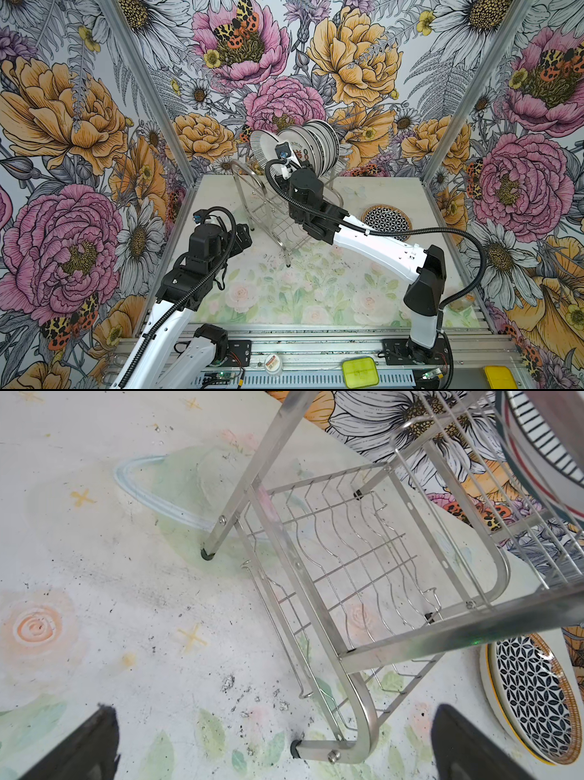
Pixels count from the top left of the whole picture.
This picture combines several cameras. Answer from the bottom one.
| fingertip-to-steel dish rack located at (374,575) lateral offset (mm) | right by 163 |
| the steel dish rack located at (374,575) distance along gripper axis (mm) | 376 |
